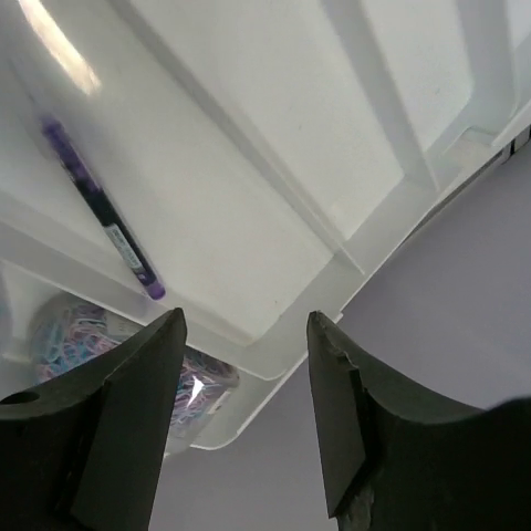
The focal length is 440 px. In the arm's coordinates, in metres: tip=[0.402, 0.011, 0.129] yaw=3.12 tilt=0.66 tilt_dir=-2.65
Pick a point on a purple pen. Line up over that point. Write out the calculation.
Purple pen: pixel (100, 210)
Where the gripper would land: (137, 209)
Gap right in the picture ≈ -0.020 m
Gap up in the picture ≈ 0.008 m
Picture right, in the arm's axes = (cos(yaw), sin(yaw)) = (cos(3.12), sin(3.12)) = (-1.000, 0.022)
Picture up, in the arm's axes = (-sin(yaw), cos(yaw)) = (-0.022, -1.000)
Move = gap right · picture right + gap up · picture up = -0.020 · (-1.000, 0.022) + 0.008 · (-0.022, -1.000) = (0.020, -0.008) m
New position = tip + move = (0.402, 0.011) + (0.020, -0.008) = (0.422, 0.003) m
Length of the move = √(0.020² + (-0.008)²) = 0.022 m
Lined up to begin with (within 0.02 m)? 0.022 ≥ 0.02, so no
